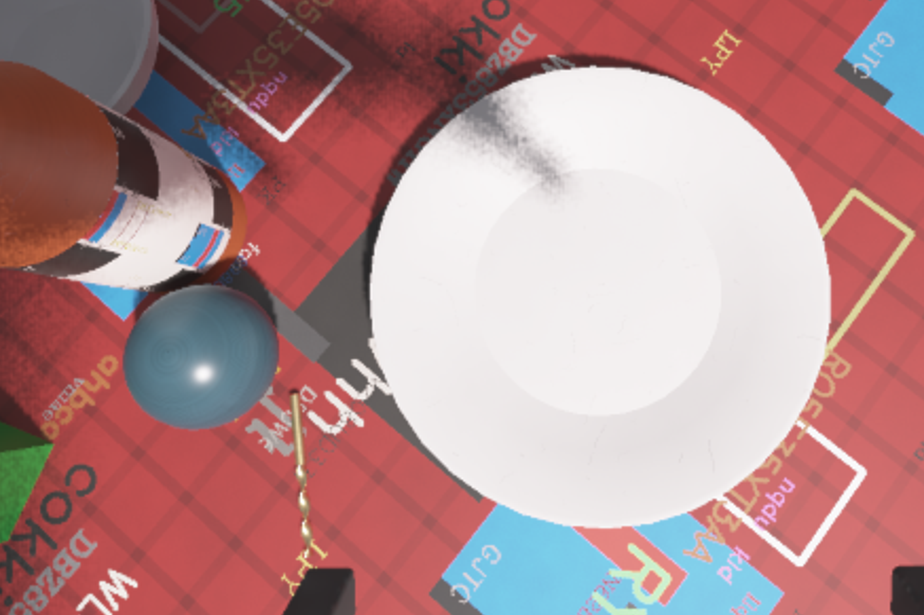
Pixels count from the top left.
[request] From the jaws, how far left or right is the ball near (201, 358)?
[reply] 14.3 centimeters to the left, approximately.
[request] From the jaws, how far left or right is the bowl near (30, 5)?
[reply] 26.1 centimeters to the left, approximately.
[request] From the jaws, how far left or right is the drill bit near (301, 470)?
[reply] 12.0 centimeters to the left, approximately.
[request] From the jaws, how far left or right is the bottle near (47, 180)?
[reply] 15.9 centimeters to the left, approximately.
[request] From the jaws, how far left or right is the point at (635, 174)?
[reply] 2.2 centimeters to the right, approximately.
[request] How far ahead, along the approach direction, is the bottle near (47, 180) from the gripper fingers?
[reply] Approximately 9.2 centimeters.
